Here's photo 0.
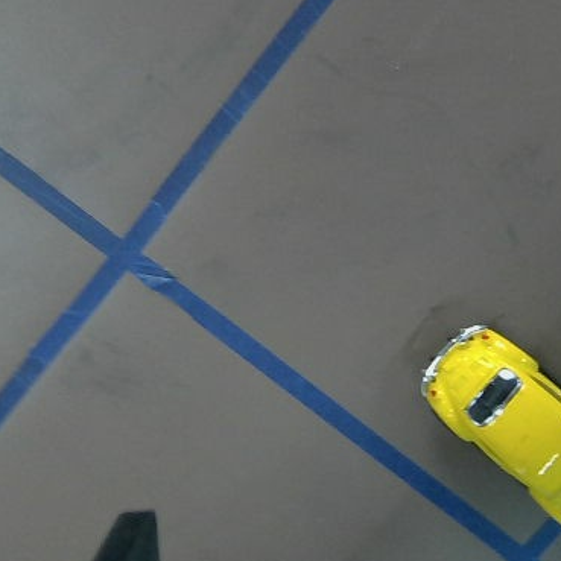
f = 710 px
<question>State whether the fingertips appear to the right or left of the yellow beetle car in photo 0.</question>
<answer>Left.</answer>
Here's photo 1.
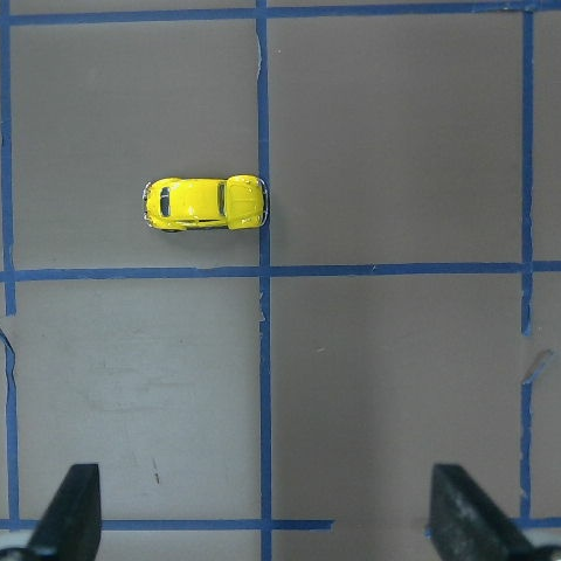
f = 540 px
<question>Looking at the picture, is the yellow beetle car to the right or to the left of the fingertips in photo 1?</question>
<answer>Left.</answer>
